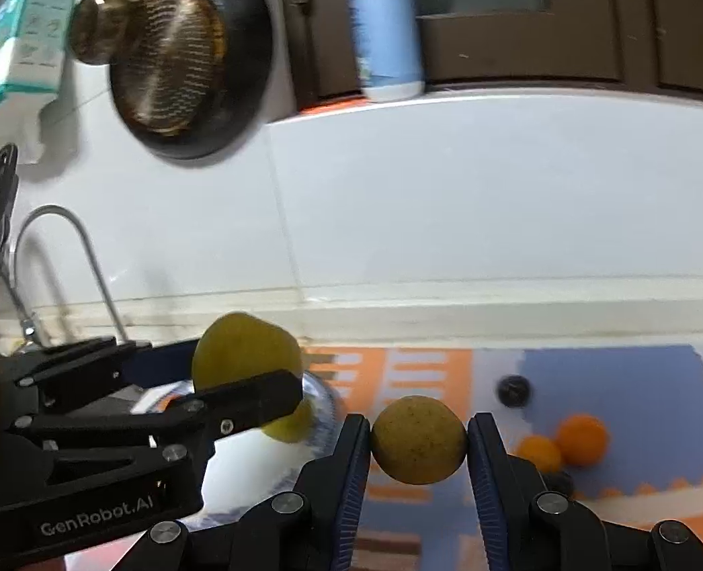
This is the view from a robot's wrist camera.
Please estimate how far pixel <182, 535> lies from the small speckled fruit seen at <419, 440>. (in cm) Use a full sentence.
The Euclidean distance from pixel <182, 535> to the small speckled fruit seen at <419, 440> measures 6.8 cm.
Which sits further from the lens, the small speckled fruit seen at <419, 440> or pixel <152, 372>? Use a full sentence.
Of pixel <152, 372> and the small speckled fruit seen at <419, 440>, the more remote from the camera is pixel <152, 372>.
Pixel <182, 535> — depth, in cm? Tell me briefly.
In camera coordinates, pixel <182, 535> has a depth of 6.4 cm.
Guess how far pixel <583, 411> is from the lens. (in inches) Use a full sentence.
The estimated depth of pixel <583, 411> from the camera is 11.4 in.
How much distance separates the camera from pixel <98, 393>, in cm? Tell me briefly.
The range from the camera to pixel <98, 393> is 15.6 cm.
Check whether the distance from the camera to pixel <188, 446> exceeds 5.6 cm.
yep
